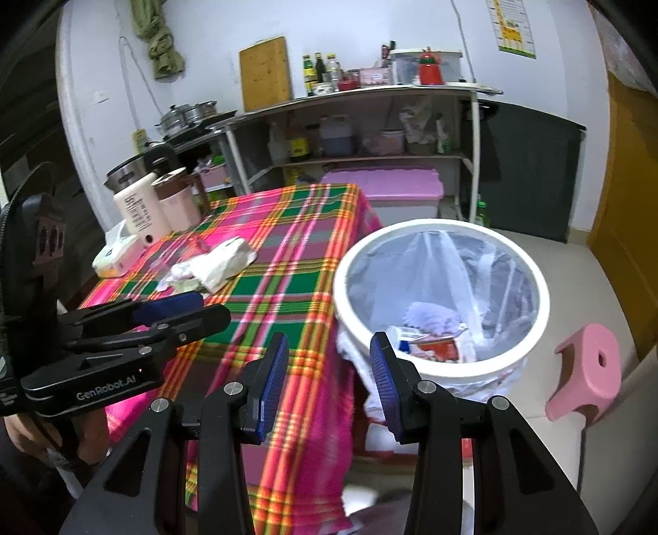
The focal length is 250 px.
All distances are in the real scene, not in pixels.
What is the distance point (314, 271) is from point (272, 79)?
1311mm

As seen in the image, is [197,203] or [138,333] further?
[197,203]

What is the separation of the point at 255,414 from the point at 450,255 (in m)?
0.345

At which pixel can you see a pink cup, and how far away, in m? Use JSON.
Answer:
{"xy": [177, 204], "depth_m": 0.464}

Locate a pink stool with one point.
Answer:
[584, 366]

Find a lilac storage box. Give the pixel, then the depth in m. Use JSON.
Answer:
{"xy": [383, 185], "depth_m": 0.956}

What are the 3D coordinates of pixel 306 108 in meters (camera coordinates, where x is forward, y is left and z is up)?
(1.089, 0.104, 0.861)

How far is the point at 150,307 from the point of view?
155 millimetres

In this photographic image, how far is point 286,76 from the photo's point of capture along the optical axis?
3.375 feet

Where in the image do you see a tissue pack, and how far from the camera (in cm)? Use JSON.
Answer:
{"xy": [115, 257], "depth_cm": 40.0}

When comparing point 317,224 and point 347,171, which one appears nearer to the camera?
point 317,224

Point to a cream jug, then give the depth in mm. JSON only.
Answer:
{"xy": [142, 208], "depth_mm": 457}

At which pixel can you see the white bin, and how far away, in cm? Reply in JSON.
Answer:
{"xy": [344, 313], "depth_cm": 23.5}

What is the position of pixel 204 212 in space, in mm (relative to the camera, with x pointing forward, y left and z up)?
(542, 293, 155)

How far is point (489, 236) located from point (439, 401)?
0.995 feet

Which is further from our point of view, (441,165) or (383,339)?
(441,165)

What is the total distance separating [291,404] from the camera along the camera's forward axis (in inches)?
7.14

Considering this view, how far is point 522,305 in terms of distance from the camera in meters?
0.235

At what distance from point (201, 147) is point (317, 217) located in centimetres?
112.2

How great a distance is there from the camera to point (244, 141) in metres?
1.043

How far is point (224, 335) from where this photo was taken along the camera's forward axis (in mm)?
252

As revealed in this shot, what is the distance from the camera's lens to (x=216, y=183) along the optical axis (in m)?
1.091

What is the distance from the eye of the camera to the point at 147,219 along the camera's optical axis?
0.476 metres
